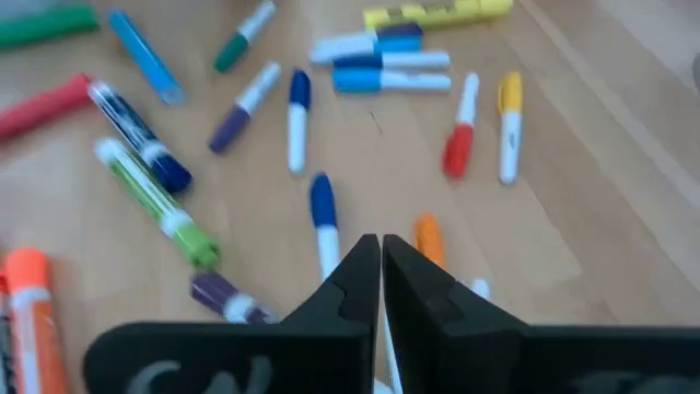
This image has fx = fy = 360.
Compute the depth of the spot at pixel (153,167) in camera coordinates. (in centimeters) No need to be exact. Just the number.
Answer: 24
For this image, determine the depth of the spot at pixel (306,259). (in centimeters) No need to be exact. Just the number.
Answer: 21
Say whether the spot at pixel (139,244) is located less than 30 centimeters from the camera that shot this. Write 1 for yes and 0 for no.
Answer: 1
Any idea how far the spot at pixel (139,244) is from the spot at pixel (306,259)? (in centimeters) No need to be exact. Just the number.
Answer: 11
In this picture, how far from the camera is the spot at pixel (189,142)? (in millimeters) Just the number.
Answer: 261
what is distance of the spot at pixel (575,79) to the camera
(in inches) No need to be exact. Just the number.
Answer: 10
